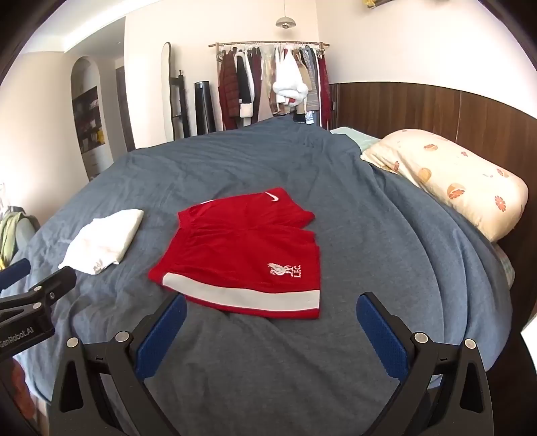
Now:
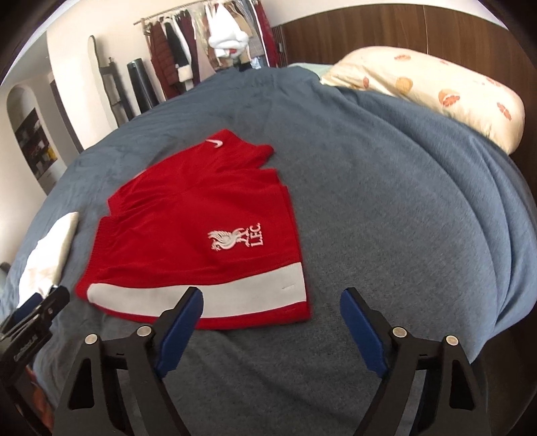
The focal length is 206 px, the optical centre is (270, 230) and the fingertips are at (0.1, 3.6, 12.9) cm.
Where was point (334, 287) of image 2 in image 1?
[332, 306]
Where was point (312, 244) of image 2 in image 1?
[326, 283]
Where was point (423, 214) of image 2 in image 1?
[396, 279]
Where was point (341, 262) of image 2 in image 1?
[339, 295]
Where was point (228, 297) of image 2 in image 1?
[274, 301]
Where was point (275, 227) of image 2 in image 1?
[309, 270]
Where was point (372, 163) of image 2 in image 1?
[375, 241]
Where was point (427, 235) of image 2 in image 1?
[394, 291]
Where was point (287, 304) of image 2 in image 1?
[307, 308]
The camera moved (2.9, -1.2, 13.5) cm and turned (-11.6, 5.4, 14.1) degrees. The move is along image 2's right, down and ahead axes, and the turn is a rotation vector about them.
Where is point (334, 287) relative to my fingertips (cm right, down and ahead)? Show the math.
Same point in image 1: (332, 306)
Lens distortion: too large to triangulate
Estimated depth ≈ 13.9 cm
Right of the camera ≈ 4.5 cm
Down from the camera ≈ 4.1 cm
Offset = (right, down, depth) − fingertips = (4.5, 4.1, 13.9) − (0.1, 3.6, 12.9) = (4.4, 0.5, 1.0) cm
Between the fingers? maybe
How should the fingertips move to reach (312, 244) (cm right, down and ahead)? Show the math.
Same point in image 1: (326, 283)
Lens distortion: too large to triangulate
Estimated depth ≈ 17.0 cm
Right of the camera = (x − centre x) × depth / focal length = (312 − 270) × 17.0 / 206 = 3.5 cm
Down from the camera = (y − centre y) × depth / focal length = (244 − 230) × 17.0 / 206 = 1.2 cm
Offset = (right, down, depth) − fingertips = (3.5, 1.2, 17.0) − (0.1, 3.6, 12.9) = (3.4, -2.4, 4.1) cm
Between the fingers? no
